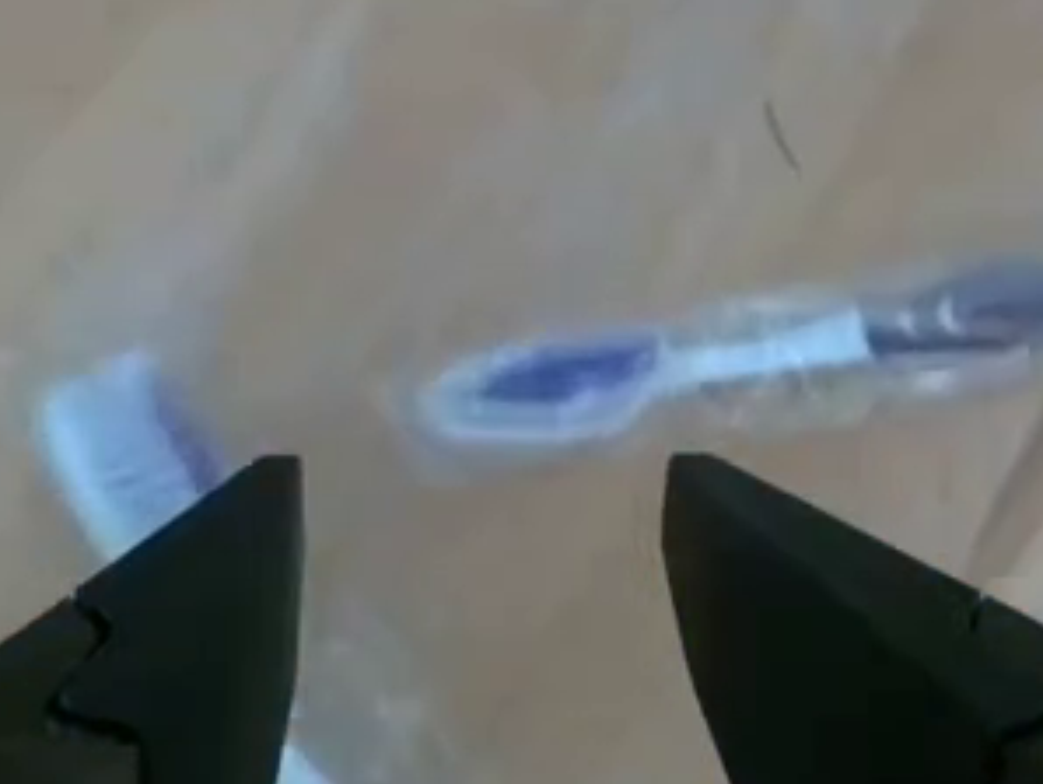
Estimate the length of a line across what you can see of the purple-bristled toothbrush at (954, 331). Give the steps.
True span ≈ 1.3 cm
Endpoints: (945, 278), (960, 364)
Span in the image = √((960 - 945)² + (364 - 278)²) = 87 px
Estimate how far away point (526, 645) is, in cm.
14.6
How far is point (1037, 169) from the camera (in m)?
0.171
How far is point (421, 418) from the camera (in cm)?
14.9
